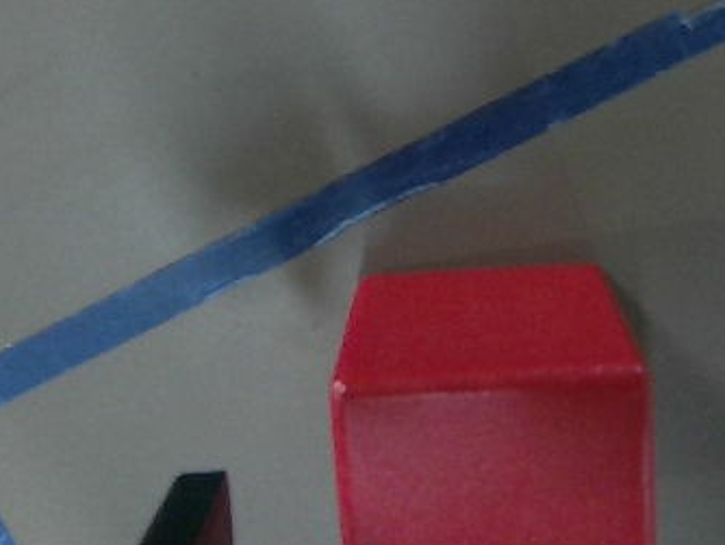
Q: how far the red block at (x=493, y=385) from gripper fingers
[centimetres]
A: 2.1
